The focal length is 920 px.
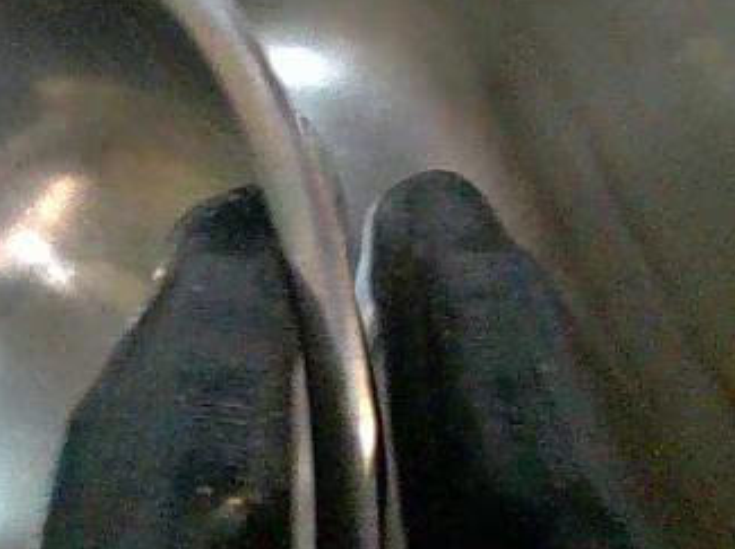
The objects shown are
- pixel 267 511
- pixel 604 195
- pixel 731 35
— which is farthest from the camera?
pixel 604 195

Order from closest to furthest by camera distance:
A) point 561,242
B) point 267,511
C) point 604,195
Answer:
1. point 267,511
2. point 604,195
3. point 561,242

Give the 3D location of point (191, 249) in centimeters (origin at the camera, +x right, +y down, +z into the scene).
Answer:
(-1.6, -0.2, 7.8)

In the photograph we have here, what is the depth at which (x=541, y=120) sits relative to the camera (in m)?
0.220

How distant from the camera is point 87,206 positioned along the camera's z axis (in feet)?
0.507

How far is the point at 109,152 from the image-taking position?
0.480 ft

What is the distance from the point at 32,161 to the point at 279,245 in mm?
96

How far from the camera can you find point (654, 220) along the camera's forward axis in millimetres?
180

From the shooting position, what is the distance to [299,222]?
8.1 cm

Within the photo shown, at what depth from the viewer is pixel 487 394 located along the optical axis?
66mm

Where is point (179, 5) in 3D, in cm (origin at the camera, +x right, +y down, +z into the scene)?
(-2.2, -3.1, 10.0)

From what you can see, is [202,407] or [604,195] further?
[604,195]

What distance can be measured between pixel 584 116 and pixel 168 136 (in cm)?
10.1

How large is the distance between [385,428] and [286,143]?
0.028 meters

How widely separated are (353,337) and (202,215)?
0.019 metres

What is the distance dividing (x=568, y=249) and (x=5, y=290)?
0.125 metres

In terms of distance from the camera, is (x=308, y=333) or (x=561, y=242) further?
(x=561, y=242)

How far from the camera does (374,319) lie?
81 millimetres

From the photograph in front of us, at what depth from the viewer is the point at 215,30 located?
92mm

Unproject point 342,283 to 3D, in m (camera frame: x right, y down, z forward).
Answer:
(-0.002, 0.001, 0.077)

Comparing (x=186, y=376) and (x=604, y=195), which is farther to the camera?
(x=604, y=195)

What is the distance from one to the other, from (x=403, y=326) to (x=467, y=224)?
0.45 inches

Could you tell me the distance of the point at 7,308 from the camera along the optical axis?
167 millimetres
